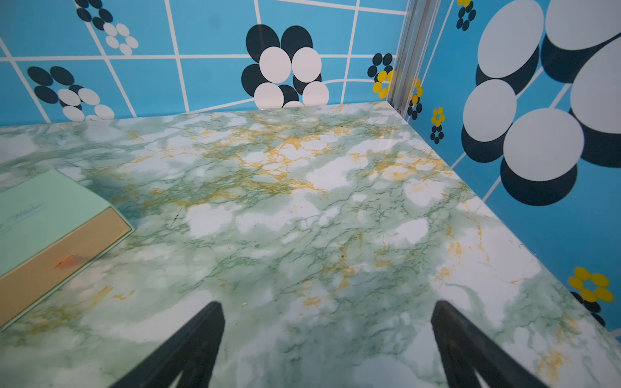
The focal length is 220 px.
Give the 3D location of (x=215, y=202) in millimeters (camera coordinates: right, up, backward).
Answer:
(-115, -12, -233)

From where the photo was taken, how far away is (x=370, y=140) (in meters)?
0.336

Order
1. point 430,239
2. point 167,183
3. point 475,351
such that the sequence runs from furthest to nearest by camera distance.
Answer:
1. point 167,183
2. point 430,239
3. point 475,351

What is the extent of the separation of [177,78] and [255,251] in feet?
1.049

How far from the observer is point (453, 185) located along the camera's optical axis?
27.7 cm

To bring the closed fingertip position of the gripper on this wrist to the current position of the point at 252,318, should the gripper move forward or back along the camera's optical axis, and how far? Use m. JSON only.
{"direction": "forward", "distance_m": 0.066}

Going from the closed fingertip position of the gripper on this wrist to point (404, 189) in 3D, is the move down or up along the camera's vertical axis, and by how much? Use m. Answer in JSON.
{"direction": "up", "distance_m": 0.051}

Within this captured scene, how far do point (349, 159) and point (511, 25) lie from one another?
25.3cm

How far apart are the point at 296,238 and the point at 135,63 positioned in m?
0.356

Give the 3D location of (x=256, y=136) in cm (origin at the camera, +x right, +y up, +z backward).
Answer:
(-10.0, 7.7, -32.9)

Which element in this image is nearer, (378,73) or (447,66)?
(447,66)

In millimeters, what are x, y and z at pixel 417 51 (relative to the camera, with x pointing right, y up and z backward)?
(185, 252, -422)

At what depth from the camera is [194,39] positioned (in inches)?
12.92

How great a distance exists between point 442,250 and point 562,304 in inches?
3.82

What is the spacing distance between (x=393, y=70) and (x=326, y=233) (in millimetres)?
388

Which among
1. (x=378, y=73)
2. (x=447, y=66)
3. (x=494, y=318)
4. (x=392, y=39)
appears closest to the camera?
(x=494, y=318)

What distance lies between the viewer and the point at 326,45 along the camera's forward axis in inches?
15.34

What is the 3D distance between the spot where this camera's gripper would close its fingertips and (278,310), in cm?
8.6

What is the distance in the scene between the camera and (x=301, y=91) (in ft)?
1.381

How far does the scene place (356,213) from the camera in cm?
23.6

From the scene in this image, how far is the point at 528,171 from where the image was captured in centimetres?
26.4

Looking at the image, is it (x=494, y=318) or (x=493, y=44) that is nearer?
(x=494, y=318)

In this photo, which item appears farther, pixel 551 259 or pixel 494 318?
pixel 551 259

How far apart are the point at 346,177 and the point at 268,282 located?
14.7cm

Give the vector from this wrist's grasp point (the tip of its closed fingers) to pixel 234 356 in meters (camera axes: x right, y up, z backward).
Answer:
(-0.060, -0.054, -0.050)

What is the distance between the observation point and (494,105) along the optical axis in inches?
11.73

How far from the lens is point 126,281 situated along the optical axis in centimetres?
17.4
